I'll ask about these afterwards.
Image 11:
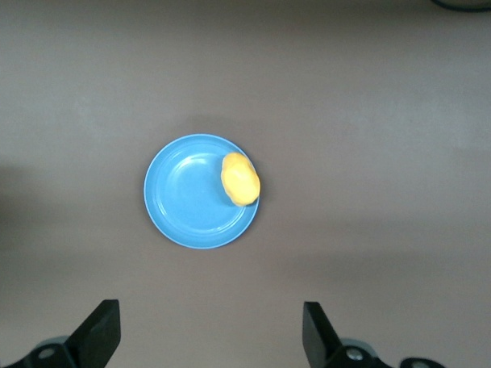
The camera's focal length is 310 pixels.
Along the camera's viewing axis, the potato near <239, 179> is 50.1 cm out.
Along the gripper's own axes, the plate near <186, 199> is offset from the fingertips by 7.2 cm left, 0.7 cm up and 39.8 cm forward.
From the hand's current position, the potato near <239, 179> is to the right.
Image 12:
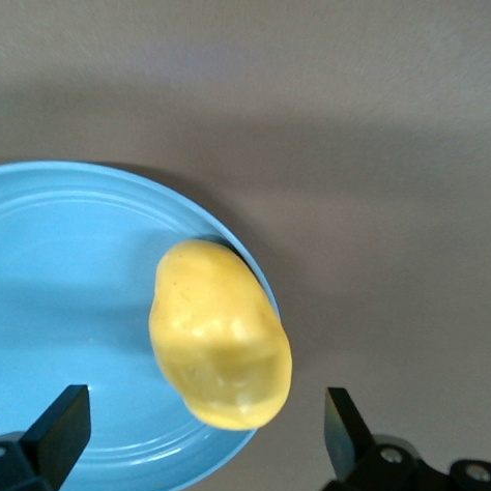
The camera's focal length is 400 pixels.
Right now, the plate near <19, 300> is 11.3 cm from the gripper tips.
